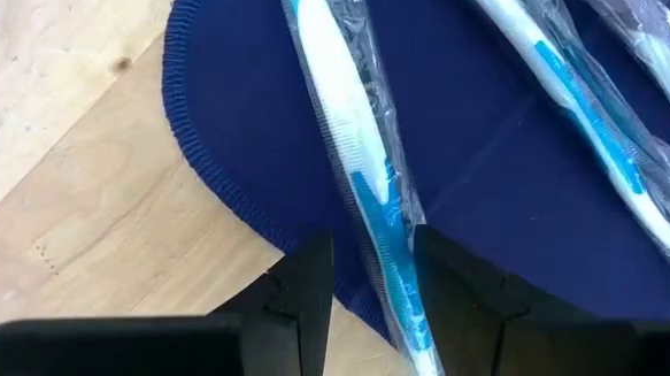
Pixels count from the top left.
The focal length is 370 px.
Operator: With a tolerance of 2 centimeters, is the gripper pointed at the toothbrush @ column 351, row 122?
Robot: no
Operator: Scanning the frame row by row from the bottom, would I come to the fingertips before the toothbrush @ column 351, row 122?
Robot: yes
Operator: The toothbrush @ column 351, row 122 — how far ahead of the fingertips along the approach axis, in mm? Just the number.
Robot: 7
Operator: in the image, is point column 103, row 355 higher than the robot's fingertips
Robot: no
